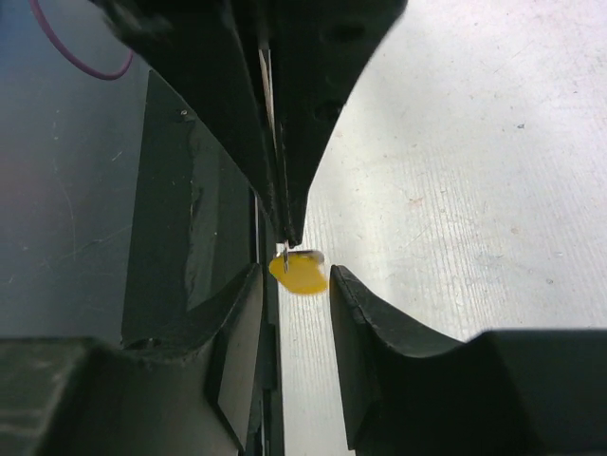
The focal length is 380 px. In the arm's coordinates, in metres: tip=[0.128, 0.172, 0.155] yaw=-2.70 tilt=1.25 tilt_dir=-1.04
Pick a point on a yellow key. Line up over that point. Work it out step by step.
Yellow key: at (304, 277)
Where the gripper would land: (352, 322)
Gap right in the picture ≈ -0.005 m
Gap up in the picture ≈ 0.007 m
Picture right, in the arm's axes = (cos(yaw), sin(yaw)) = (cos(-2.70), sin(-2.70)) = (-0.904, -0.427)
Picture up, in the arm's axes = (-sin(yaw), cos(yaw)) = (0.427, -0.904)
Move = gap right × picture right + gap up × picture up = -0.005 × (-0.904, -0.427) + 0.007 × (0.427, -0.904) = (0.008, -0.004) m
Target = tip + move = (0.128, 0.172) + (0.008, -0.004) = (0.136, 0.168) m
Length of the move = √(0.008² + (-0.004)²) = 0.009 m
Already lined up (within 0.02 m)? 0.009 < 0.02, so yes
